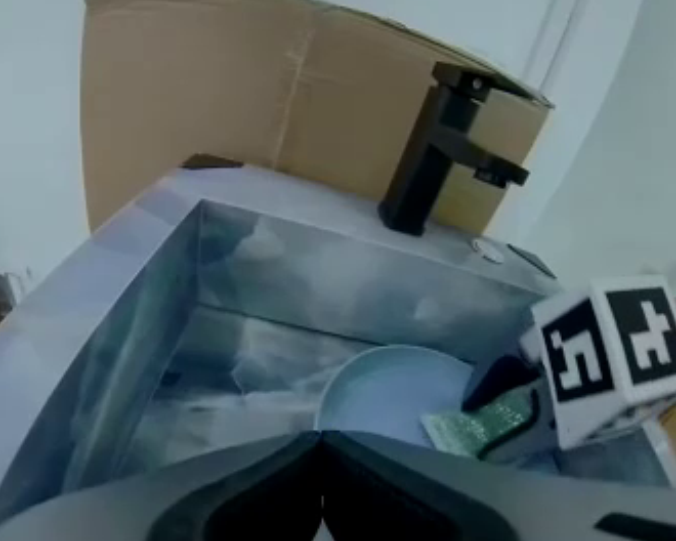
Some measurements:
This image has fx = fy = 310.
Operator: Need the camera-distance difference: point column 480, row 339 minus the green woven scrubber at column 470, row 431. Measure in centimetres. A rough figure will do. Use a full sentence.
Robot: Along the optical axis, point column 480, row 339 is offset behind the green woven scrubber at column 470, row 431 by 10 centimetres.
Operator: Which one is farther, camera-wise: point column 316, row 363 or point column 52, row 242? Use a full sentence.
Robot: Comparing point column 316, row 363 with point column 52, row 242, the object at greater depth is point column 52, row 242.
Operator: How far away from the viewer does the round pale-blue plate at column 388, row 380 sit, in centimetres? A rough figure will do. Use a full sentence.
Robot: The distance from the camera to the round pale-blue plate at column 388, row 380 comes out to 31 centimetres.
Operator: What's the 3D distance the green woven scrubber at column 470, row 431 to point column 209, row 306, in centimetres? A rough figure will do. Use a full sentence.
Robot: distance from the green woven scrubber at column 470, row 431 to point column 209, row 306 is roughly 30 centimetres
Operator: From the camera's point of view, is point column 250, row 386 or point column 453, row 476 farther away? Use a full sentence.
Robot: For point column 453, row 476 versus point column 250, row 386, the deeper object is point column 250, row 386.
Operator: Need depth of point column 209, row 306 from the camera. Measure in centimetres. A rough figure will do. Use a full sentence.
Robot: From the viewpoint of this photo, point column 209, row 306 is 32 centimetres away.
